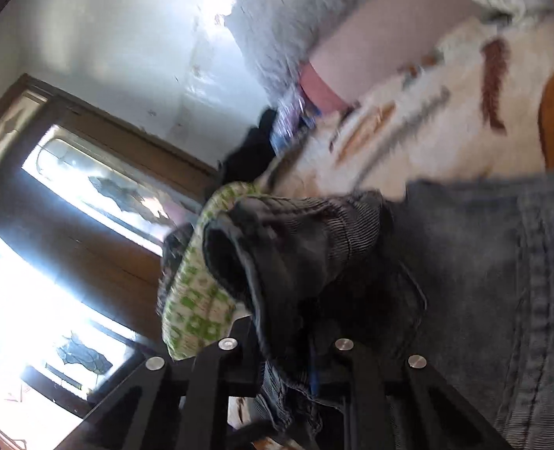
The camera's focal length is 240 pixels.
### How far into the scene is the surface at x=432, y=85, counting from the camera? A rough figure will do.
278 mm

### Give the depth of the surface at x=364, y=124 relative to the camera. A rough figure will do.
432 mm

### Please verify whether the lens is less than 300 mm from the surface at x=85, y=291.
No

